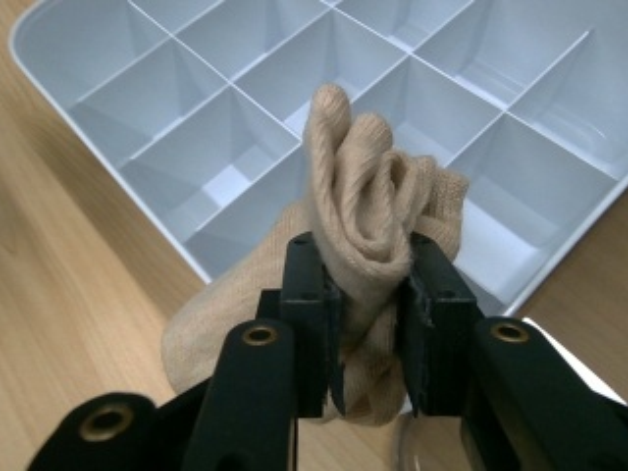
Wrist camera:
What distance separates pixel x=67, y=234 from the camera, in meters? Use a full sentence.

In camera coordinates, pixel x=67, y=234 has a depth of 0.285 m.

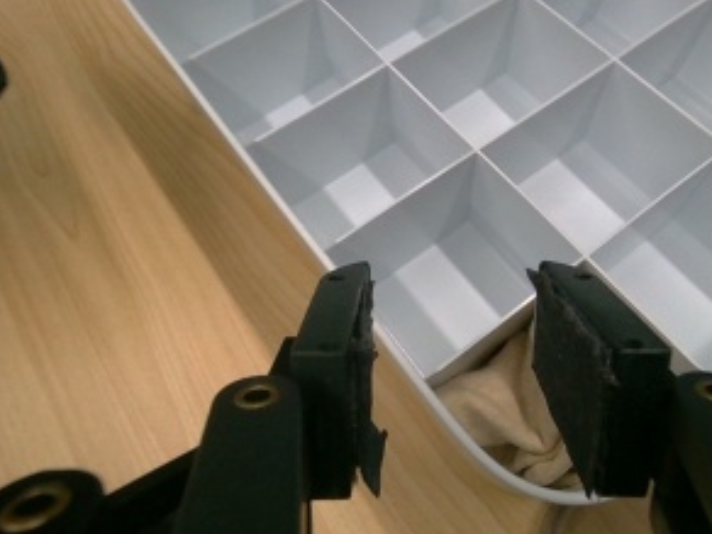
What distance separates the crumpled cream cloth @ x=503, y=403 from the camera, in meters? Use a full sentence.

In camera coordinates, the crumpled cream cloth @ x=503, y=403 has a depth of 0.196 m.

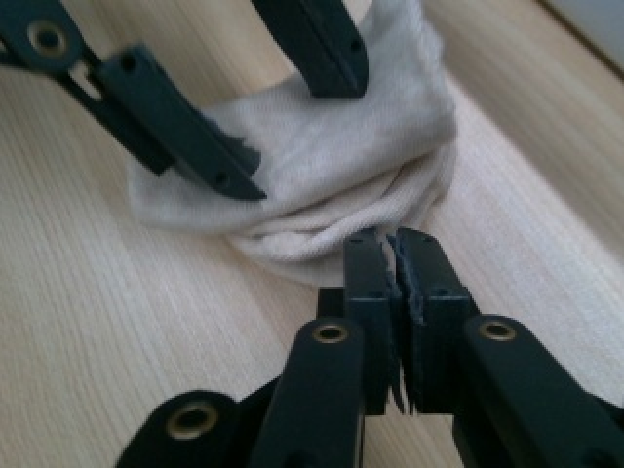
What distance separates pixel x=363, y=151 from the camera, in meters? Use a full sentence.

In camera coordinates, pixel x=363, y=151 has a depth of 0.091 m.

